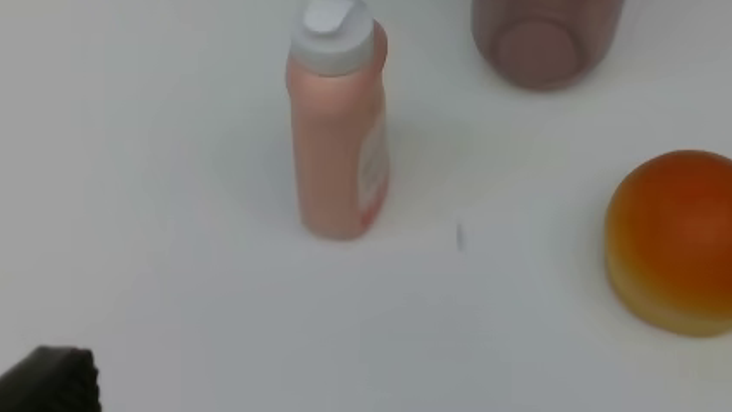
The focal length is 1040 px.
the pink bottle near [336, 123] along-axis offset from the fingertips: 0.221m.
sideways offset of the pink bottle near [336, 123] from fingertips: Left 0.027m.
